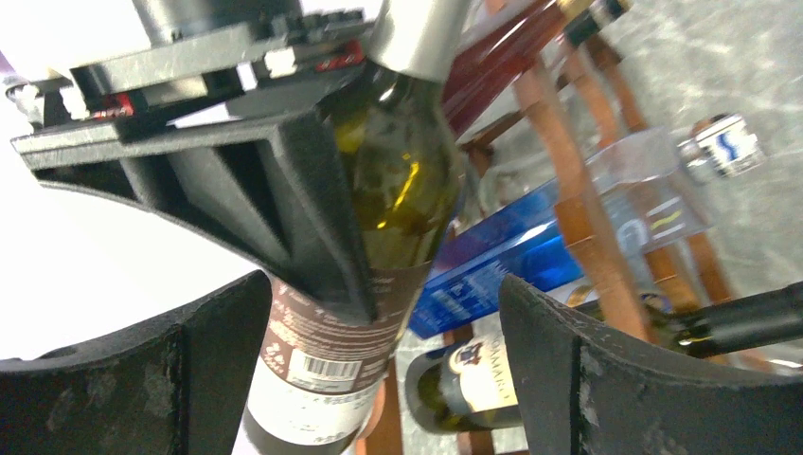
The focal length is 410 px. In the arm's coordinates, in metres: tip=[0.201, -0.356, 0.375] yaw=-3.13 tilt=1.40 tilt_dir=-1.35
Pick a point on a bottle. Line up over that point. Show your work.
Bottle: pixel (398, 209)
Where the gripper would land: (383, 278)
Error right in the image ≈ 0.020 m
Error up in the image ≈ 0.017 m
Image right, in the arm's axes = (cos(yaw), sin(yaw)) = (cos(-3.13), sin(-3.13)) = (-1.000, -0.012)
Image up, in the arm's axes = (-sin(yaw), cos(yaw)) = (0.012, -1.000)
Move = error right × image right + error up × image up = 0.020 × (-1.000, -0.012) + 0.017 × (0.012, -1.000) = (-0.020, -0.017) m
New position = tip + move = (0.201, -0.356) + (-0.020, -0.017) = (0.181, -0.373) m
Distance to move = √((-0.020)² + (-0.017)²) = 0.026 m
Lined up to begin with (within 0.02 m)? 0.026 ≥ 0.02, so no
